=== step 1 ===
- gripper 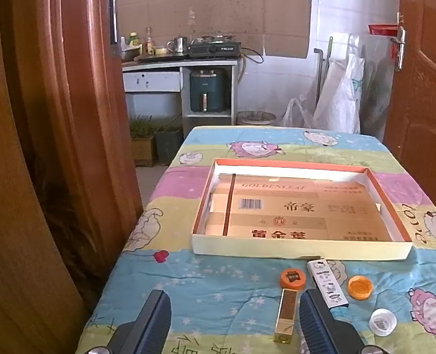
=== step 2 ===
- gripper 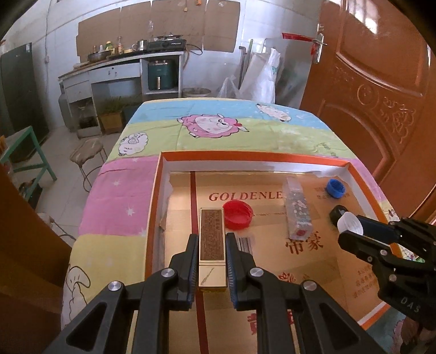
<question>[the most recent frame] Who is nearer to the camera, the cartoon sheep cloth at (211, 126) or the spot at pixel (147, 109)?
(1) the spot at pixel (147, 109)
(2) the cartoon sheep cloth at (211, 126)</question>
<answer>2</answer>
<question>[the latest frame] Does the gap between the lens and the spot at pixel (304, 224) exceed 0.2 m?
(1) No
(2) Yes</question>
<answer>1</answer>
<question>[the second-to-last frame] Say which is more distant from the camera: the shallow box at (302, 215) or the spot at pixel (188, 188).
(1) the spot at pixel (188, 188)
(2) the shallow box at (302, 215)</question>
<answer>1</answer>
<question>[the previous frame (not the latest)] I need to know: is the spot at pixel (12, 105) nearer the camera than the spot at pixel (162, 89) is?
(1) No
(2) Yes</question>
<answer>2</answer>
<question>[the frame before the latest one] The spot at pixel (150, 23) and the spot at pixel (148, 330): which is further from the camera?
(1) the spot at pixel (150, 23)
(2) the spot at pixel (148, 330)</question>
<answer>1</answer>
